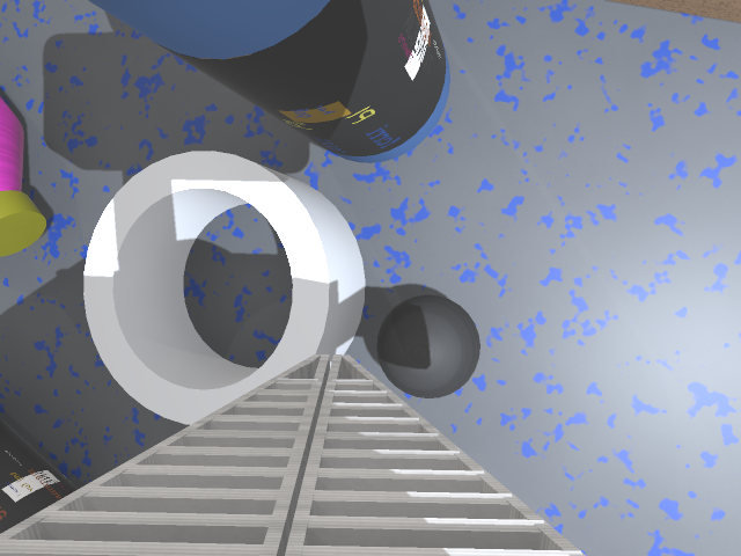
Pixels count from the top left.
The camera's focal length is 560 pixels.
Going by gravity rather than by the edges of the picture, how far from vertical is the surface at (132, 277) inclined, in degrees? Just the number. 0
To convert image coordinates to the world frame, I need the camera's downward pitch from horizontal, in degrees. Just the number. 75
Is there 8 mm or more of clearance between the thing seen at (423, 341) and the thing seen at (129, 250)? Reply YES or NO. YES
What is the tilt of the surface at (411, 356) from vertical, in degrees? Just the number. 81
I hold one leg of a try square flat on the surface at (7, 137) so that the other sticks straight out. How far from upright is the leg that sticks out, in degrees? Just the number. 80
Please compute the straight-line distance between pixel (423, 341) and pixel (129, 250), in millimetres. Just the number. 123
